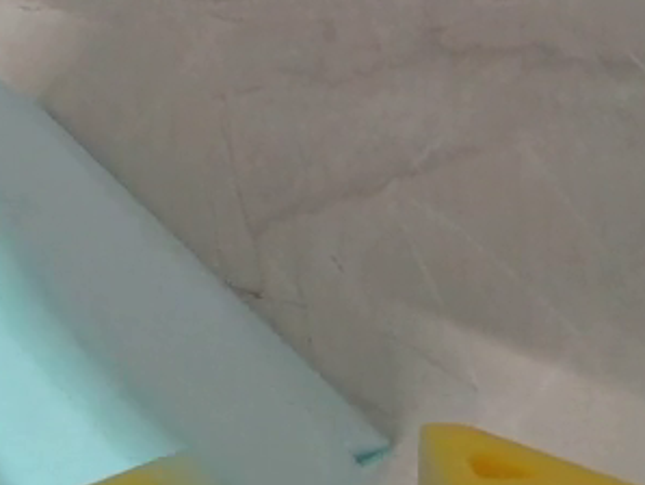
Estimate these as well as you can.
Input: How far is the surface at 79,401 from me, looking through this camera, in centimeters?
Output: 23.7 centimetres.
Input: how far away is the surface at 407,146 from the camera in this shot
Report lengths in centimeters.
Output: 22.2 centimetres.
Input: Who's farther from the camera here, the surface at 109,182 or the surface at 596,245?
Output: The surface at 109,182.
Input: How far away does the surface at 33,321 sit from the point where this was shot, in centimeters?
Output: 24.6 centimetres.
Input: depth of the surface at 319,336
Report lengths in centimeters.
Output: 22.2 centimetres.
